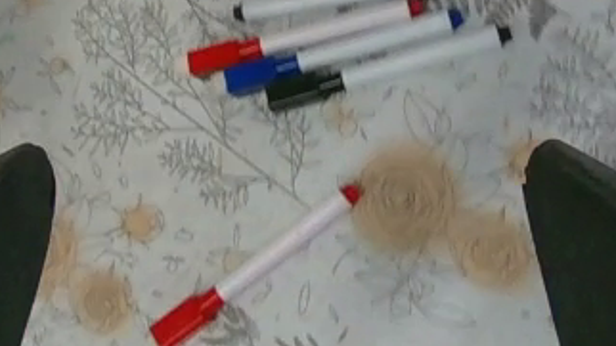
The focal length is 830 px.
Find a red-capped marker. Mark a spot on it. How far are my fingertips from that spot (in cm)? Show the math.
Where the fingertips would meet: at (288, 159), depth ≈ 14.9 cm
Red-capped marker: at (198, 310), depth ≈ 34.2 cm
Ahead = object depth - fingertip depth = 34.2 - 14.9 = 19.3 cm
Right of the fingertips ≈ -3.9 cm
Down from the fingertips ≈ 8.7 cm
Distance = sqrt(ahead^2 + right^2 + down^2) = sqrt(19.3^2 + (-3.9)^2 + 8.7^2) = 21.5 cm
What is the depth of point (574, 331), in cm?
12.5
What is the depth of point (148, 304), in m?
0.361
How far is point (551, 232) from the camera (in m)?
0.136
